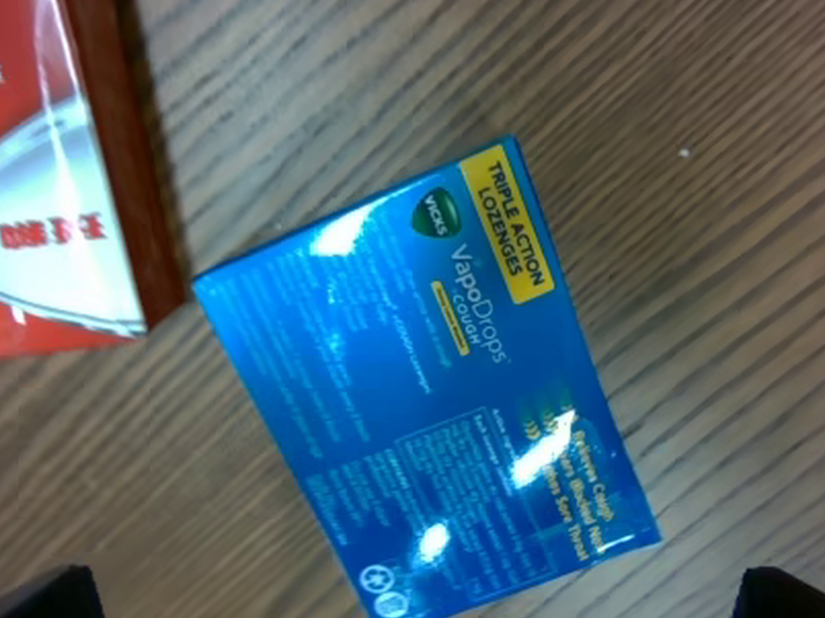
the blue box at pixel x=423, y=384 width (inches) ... 3.1
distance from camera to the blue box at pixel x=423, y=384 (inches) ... 6.3
